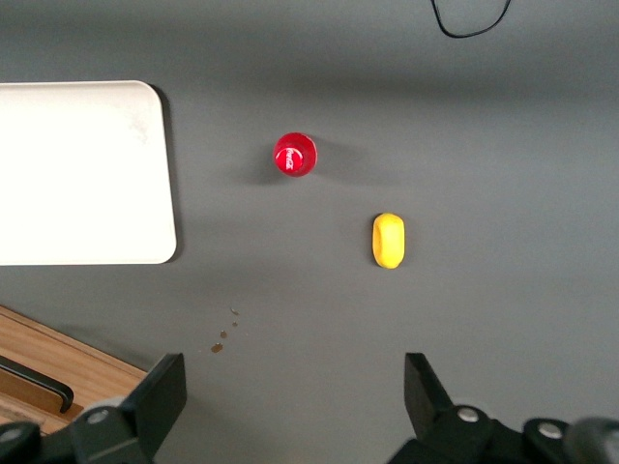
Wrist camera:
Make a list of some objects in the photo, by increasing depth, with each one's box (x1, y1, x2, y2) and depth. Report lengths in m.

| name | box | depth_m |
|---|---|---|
| red bottle cap | [273, 132, 317, 177] | 0.362 |
| yellow plastic object | [372, 213, 405, 269] | 0.522 |
| white tray | [0, 81, 176, 265] | 0.550 |
| wooden drawer box | [0, 306, 146, 434] | 0.566 |

